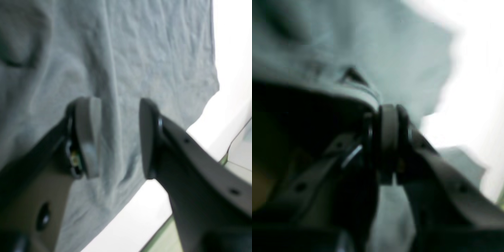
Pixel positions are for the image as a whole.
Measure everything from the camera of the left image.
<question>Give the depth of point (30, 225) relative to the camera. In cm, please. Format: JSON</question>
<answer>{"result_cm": 6.0}</answer>
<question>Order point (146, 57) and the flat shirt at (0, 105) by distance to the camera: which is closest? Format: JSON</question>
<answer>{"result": "flat shirt at (0, 105)"}</answer>
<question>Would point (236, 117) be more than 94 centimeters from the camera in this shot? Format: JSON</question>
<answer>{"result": false}</answer>
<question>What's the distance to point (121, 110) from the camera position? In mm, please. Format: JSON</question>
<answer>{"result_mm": 217}</answer>
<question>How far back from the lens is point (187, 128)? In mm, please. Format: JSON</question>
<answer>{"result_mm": 350}</answer>
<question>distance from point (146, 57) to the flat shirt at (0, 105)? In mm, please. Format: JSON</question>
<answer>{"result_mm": 157}</answer>
